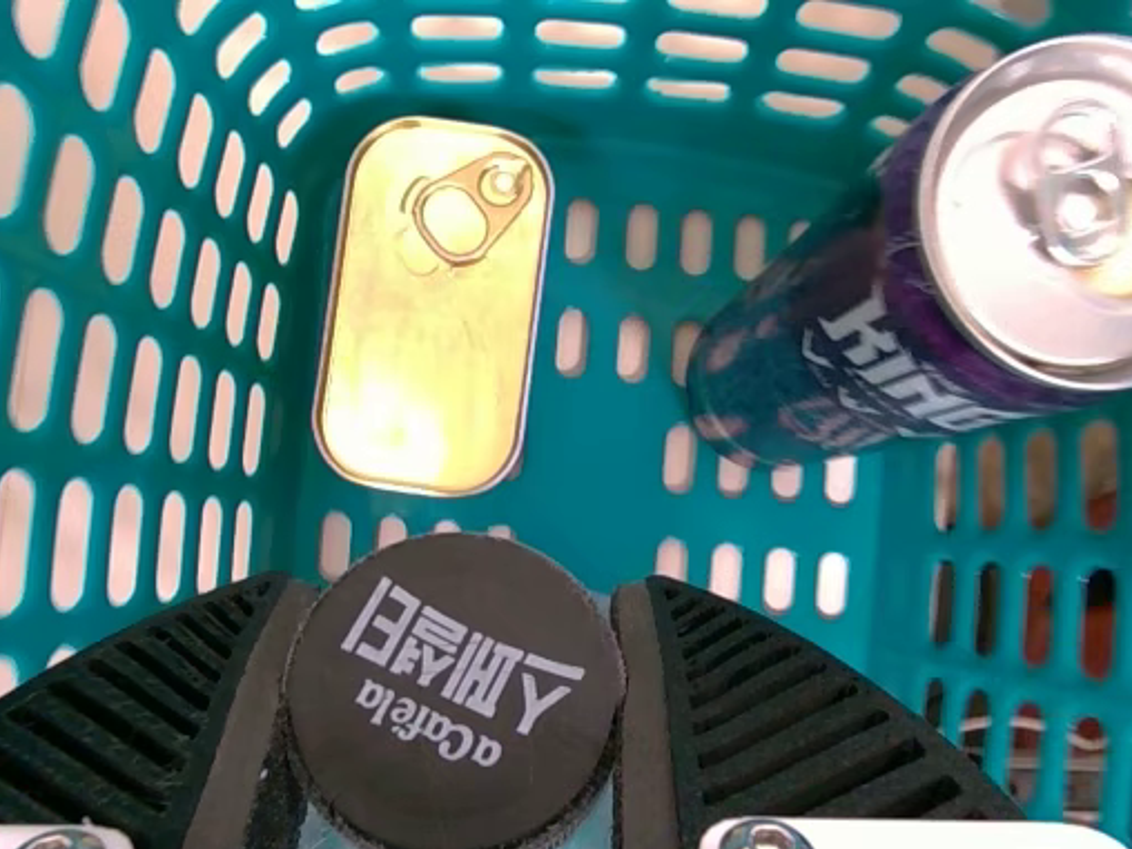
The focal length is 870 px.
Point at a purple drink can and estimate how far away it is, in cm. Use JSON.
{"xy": [872, 288], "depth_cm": 14.6}
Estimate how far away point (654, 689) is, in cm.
10.0
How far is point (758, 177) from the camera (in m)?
0.286
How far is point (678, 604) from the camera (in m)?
0.116
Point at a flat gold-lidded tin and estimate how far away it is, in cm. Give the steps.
Position in the image: (435, 306)
Endpoints: (408, 494), (455, 121)
Apparent size = √((455 − 408)² + (494 − 121)²) = 376 px
Real size ≈ 10.2 cm
Distance from the camera = focal length × real size / apparent size = 870 × 10.2 / 376 = 23.6 cm
